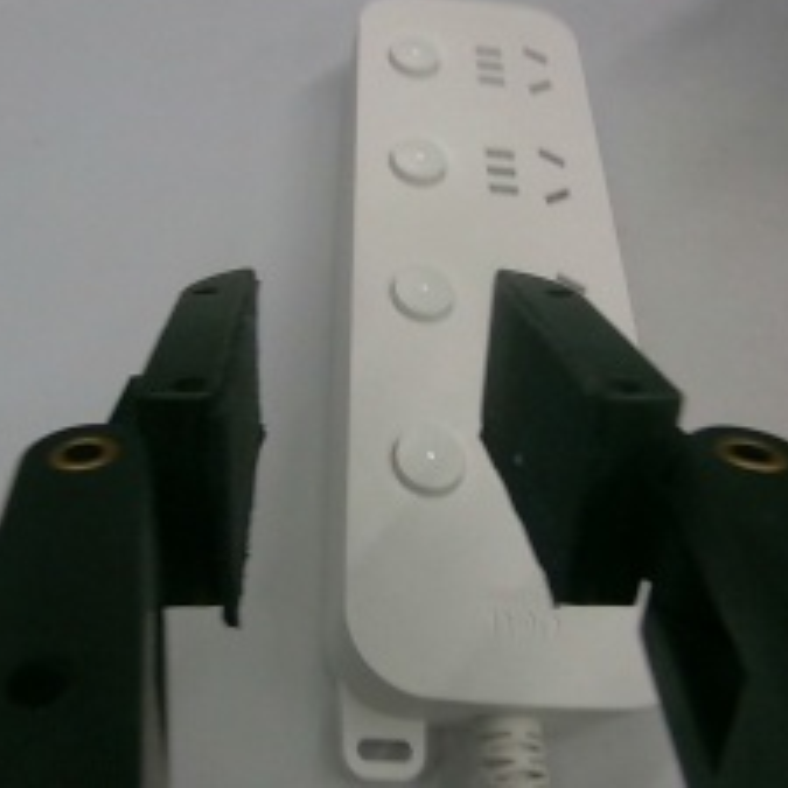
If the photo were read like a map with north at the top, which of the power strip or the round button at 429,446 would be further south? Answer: The round button
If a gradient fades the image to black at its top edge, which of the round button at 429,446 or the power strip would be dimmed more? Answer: The power strip
